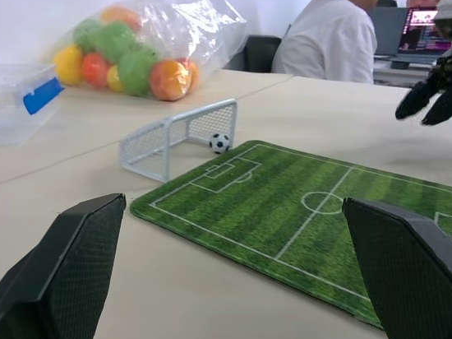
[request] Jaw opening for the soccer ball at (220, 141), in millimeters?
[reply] 21 millimeters
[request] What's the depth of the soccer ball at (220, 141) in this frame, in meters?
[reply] 0.33 meters
